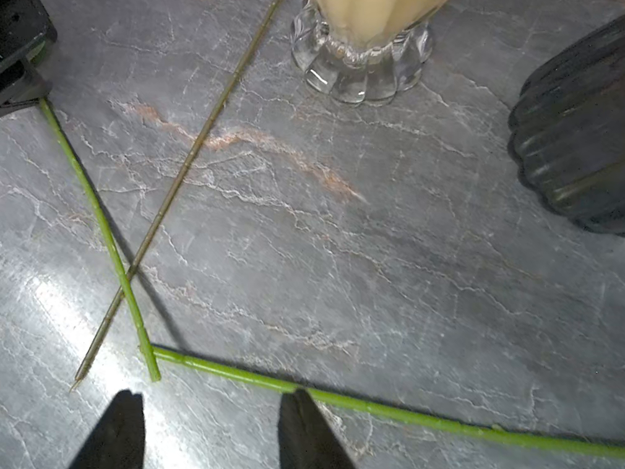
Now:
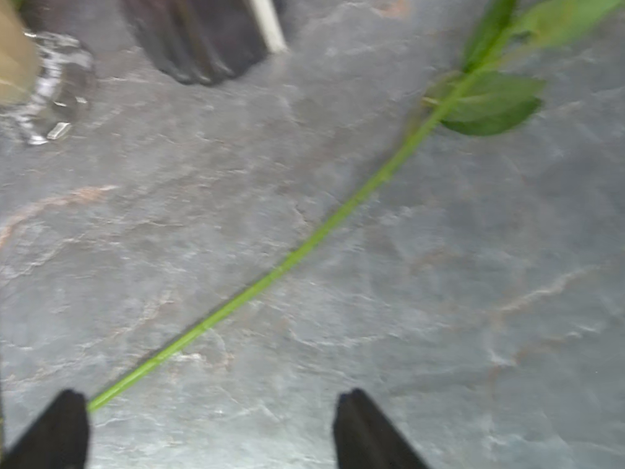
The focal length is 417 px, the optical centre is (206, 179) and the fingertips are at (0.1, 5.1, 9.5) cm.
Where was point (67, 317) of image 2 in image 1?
[239, 270]
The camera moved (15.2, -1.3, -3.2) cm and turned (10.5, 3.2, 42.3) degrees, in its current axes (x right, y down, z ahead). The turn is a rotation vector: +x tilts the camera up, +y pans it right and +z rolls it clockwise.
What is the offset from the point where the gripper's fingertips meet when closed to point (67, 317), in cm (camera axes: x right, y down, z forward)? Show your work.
In image 1: (239, 270)
Lens distortion: small
Corrected for the turn = (239, 270) rotated by (-10.5, -3.2, -42.3) degrees = (301, 306)
Shift in x = 301 - 67 = 234 px
Pixels from centre = 301 - 206 = 95 px
Depth = (focal length · move right - pixels from centre · move ahead) / shift = (417 · 15.2 - 95 · (-3.2)) / 234 = (6338.4 - (-304)) / 234 = 6642.4 / 234 = 28.4 cm
Right of the camera ≈ -9.5 cm
Down from the camera ≈ 8.8 cm
From the fingertips = (right, down, depth) - fingertips = (-9.5, 8.8, 28.4) - (0.1, 5.1, 9.5) = (-9.6, 3.7, 18.9) cm
Between the fingers? no
